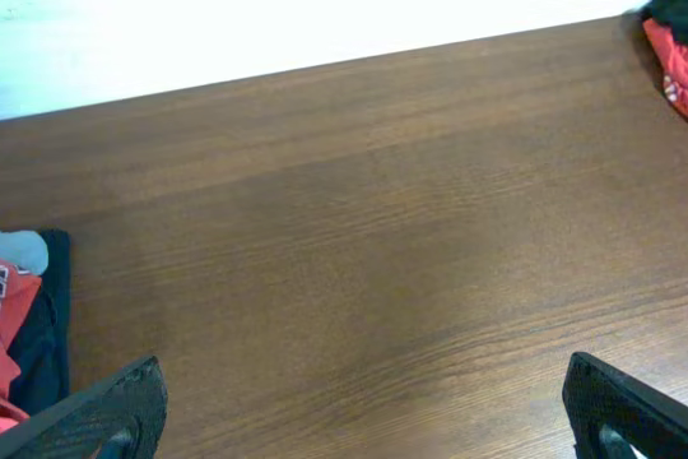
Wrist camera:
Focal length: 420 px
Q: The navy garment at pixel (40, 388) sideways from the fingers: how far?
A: left: 267 millimeters
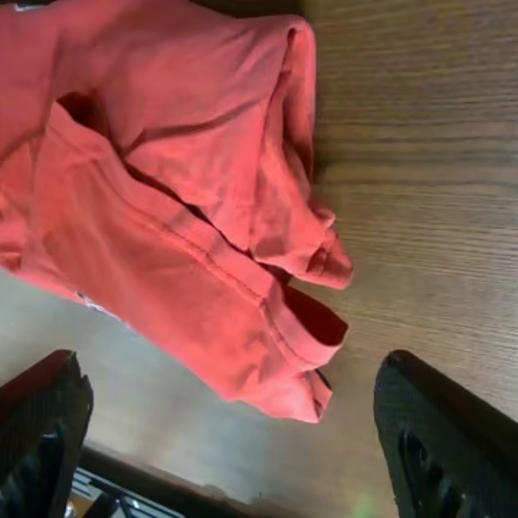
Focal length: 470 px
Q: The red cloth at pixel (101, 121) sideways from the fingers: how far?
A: left: 63 millimeters
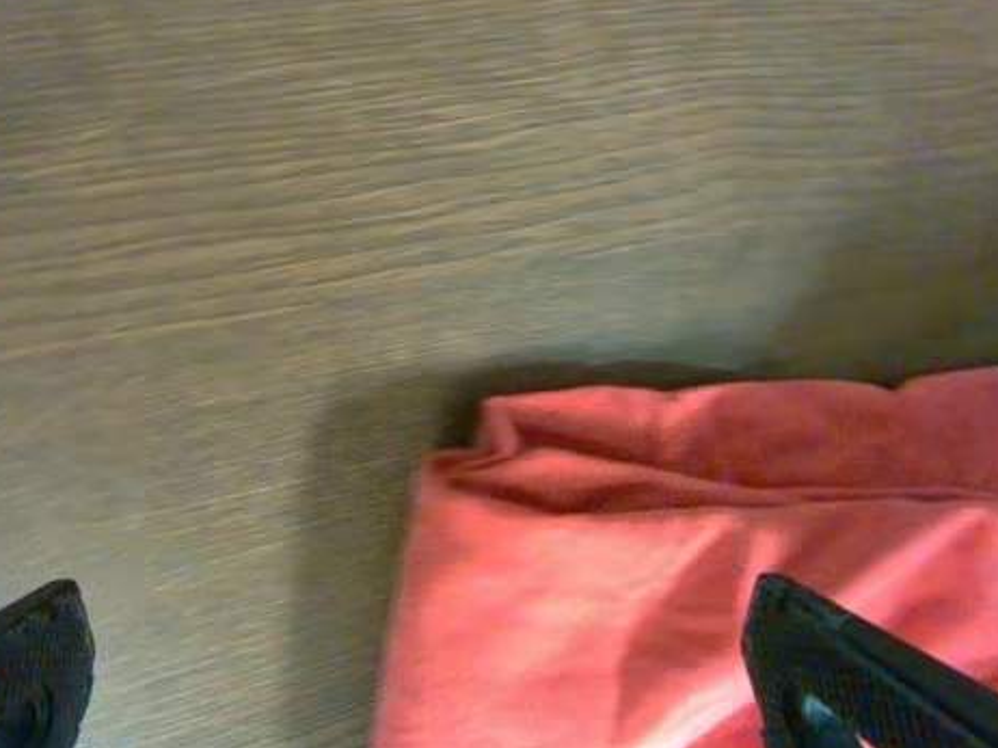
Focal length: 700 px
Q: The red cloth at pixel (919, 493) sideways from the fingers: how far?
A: right: 152 millimeters
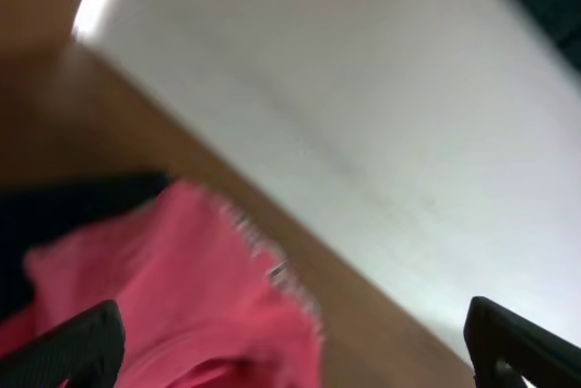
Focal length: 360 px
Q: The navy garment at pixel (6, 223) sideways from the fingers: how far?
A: left: 248 millimeters
